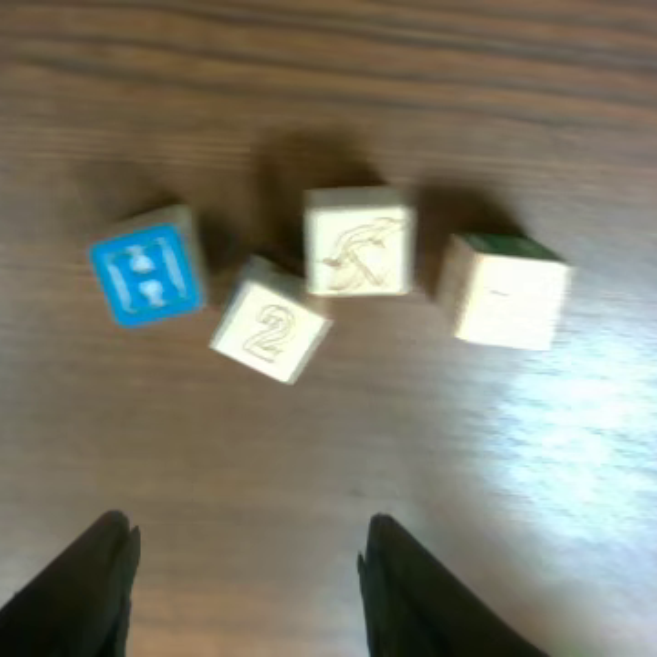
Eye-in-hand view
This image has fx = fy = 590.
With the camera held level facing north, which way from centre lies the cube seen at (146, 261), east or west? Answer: West.
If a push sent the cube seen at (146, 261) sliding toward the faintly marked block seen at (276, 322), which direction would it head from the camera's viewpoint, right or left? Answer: Right.
